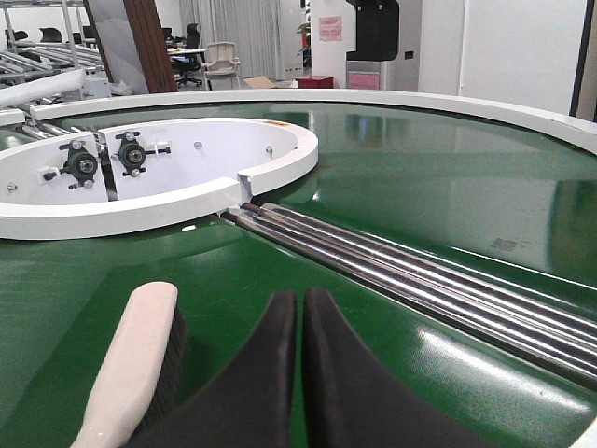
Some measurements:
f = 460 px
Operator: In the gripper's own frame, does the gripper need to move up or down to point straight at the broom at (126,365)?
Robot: down
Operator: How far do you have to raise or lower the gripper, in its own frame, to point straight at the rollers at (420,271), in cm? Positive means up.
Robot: -16
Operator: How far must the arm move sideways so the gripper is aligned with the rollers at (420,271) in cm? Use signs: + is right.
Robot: 13
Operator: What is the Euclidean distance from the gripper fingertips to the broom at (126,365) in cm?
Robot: 21
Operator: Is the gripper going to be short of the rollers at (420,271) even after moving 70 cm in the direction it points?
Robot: Nope
